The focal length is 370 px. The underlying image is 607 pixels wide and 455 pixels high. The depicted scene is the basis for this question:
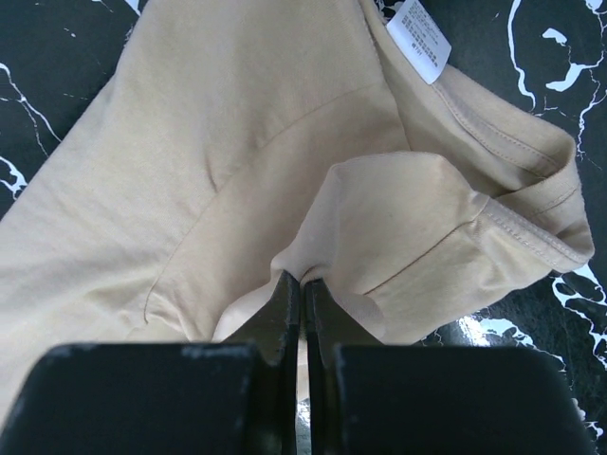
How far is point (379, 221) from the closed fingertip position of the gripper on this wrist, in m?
0.060

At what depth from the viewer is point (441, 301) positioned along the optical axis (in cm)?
21.7

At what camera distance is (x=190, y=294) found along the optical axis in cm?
24.0

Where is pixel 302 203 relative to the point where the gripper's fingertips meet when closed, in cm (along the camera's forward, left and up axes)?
(6.3, 0.1, 3.5)

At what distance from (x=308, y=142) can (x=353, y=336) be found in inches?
5.14

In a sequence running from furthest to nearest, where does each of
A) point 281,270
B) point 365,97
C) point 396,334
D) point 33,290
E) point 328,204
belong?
point 33,290 → point 396,334 → point 365,97 → point 328,204 → point 281,270

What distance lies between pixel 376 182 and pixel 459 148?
48mm

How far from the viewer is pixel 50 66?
189mm

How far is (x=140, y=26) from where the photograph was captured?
17.4 cm

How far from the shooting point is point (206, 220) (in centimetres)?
21.8

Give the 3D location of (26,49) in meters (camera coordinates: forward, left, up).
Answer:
(0.186, 0.142, 0.092)

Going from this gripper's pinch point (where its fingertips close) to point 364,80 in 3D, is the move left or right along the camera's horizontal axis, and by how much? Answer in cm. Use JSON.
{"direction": "right", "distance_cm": 2.9}

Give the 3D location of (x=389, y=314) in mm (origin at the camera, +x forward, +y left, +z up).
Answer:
(223, -49, -50)

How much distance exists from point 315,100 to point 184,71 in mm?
67

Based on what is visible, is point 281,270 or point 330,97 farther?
point 330,97

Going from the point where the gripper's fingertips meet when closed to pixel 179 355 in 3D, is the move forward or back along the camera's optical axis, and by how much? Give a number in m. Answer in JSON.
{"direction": "back", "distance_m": 0.115}

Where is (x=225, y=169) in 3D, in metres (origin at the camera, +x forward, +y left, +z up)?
(0.202, 0.045, 0.034)

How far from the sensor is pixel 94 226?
22.7 centimetres

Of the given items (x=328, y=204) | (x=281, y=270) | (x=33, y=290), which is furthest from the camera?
(x=33, y=290)

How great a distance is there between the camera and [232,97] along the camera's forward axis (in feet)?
0.614

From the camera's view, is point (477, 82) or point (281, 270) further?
point (477, 82)

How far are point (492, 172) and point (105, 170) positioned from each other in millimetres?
210

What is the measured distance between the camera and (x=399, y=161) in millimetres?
174

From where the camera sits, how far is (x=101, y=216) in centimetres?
22.4

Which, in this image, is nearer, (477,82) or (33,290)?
(477,82)

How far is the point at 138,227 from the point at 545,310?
261 millimetres

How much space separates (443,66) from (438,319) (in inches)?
5.60
